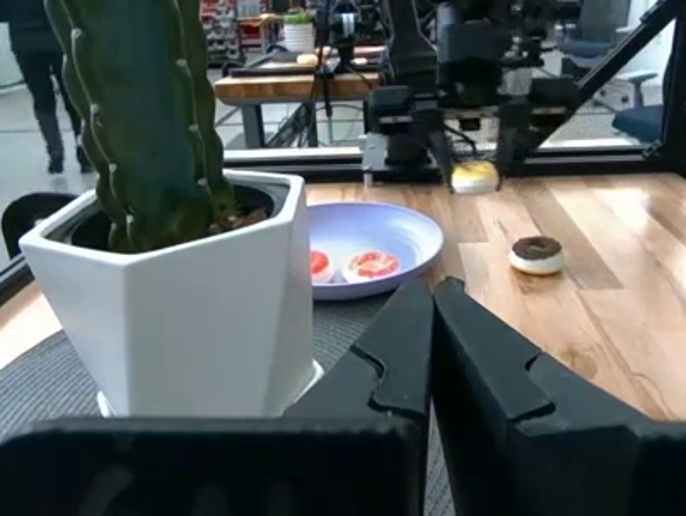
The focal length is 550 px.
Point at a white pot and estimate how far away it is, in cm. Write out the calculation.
Position in the image: (186, 320)
Endpoints: (56, 310), (309, 288)
Size in pixels = sqrt((309 - 56)^2 + (310 - 288)^2) = 254 px
Physical size ≈ 12.3 cm
Depth = focal length * physical size / size in pixels = 550 * 12.3 / 254 = 26.6 cm
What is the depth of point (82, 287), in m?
0.243
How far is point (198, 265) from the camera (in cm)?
24.6
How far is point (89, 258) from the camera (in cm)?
23.3
